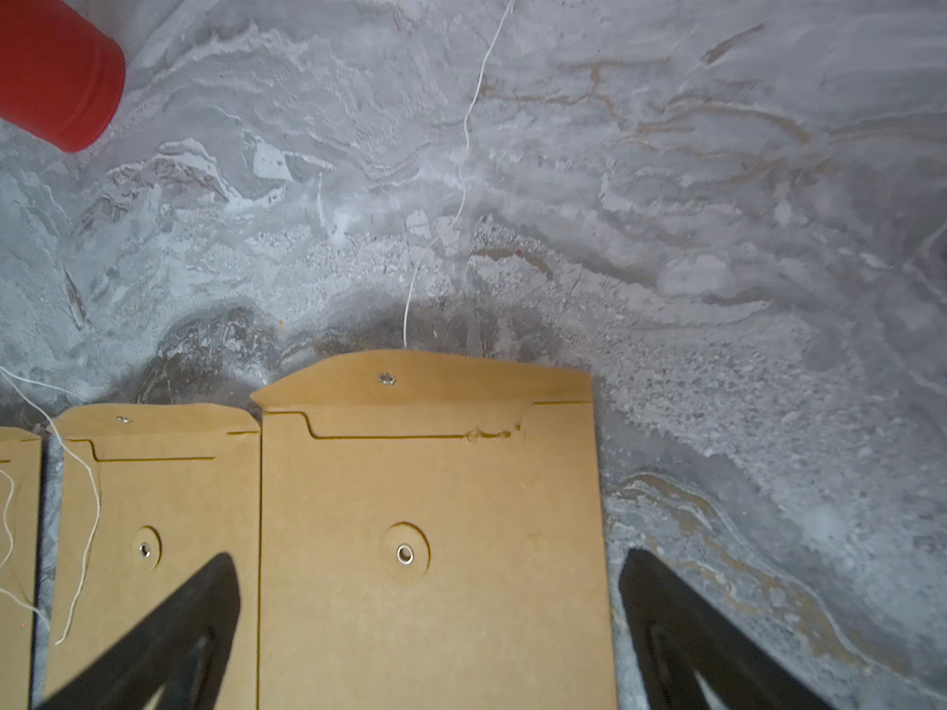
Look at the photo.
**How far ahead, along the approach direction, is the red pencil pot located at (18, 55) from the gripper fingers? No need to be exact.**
9 inches forward.

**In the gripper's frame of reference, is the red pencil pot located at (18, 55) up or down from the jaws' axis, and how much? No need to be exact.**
Move the gripper 5 inches up.

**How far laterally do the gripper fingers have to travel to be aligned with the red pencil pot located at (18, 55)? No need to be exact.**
Close to 11 inches to the left.

